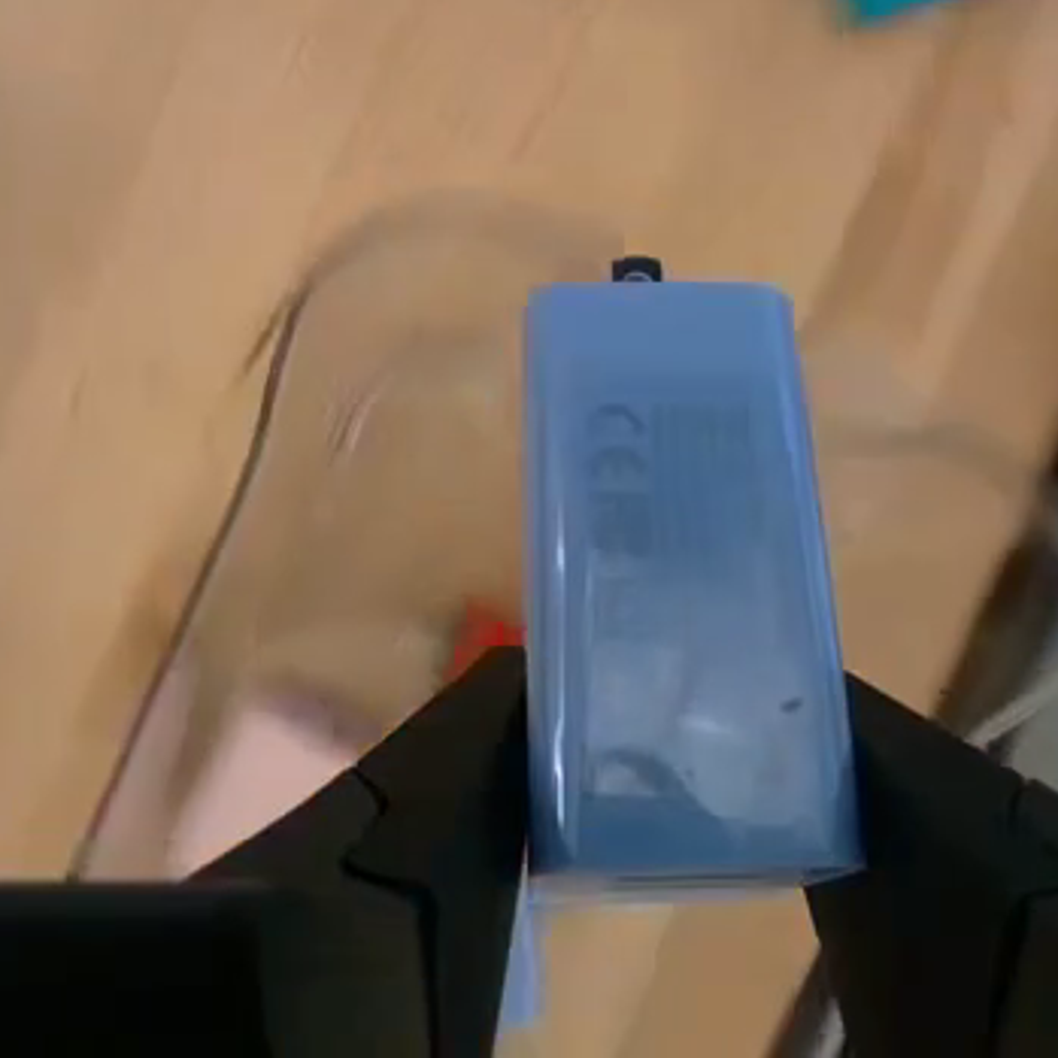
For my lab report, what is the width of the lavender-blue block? 27 millimeters
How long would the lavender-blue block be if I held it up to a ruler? 55 millimeters
